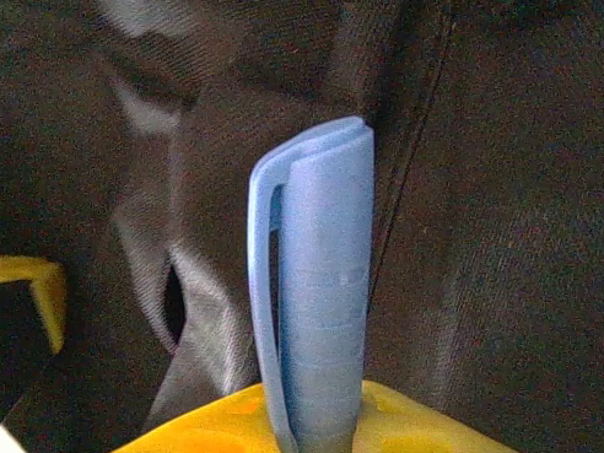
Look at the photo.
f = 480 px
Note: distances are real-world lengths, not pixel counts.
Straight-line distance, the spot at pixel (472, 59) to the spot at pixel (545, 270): 73 millimetres.
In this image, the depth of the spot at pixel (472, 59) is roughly 158 millimetres.
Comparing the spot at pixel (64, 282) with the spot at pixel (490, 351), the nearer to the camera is the spot at pixel (490, 351).
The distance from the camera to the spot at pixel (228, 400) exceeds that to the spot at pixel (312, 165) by 21 millimetres.
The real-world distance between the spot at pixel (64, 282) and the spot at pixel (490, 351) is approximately 178 millimetres.
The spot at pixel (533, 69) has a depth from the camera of 151 millimetres.
